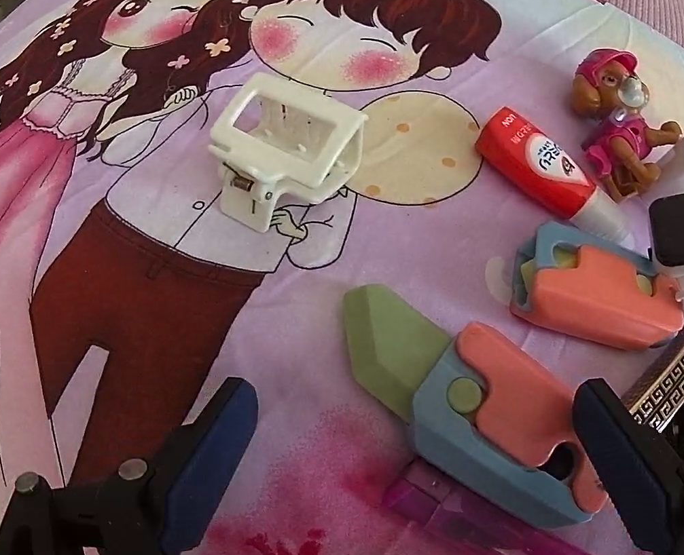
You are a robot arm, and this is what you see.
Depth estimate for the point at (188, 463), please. 79 mm.
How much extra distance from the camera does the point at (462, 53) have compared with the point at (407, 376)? 71 mm.
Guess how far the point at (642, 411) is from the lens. 105 mm.
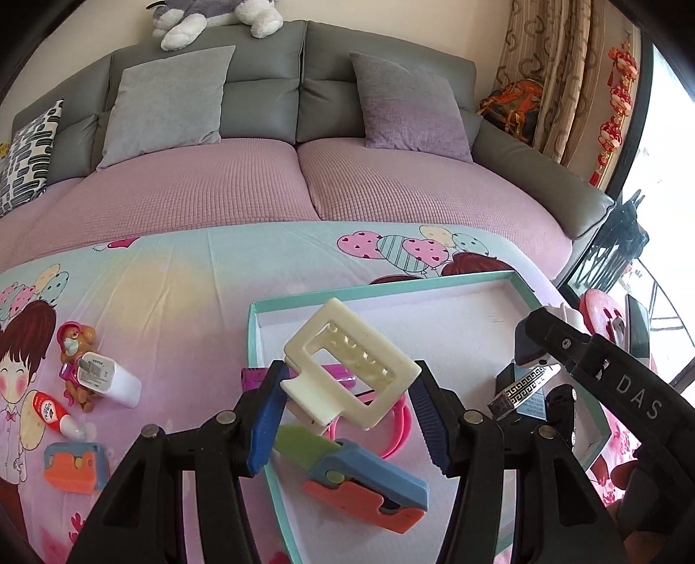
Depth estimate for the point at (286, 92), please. 676 mm.
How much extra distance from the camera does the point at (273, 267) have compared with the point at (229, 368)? 81 mm.
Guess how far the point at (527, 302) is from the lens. 260 mm.
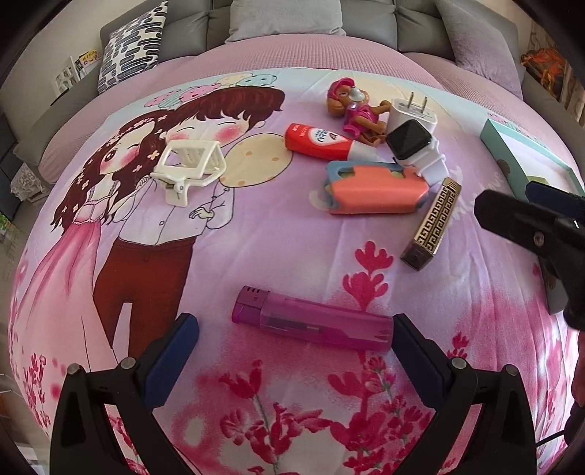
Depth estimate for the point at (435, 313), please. 106 mm.
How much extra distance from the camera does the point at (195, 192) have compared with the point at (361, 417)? 76 mm.
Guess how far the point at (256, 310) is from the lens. 106 mm.
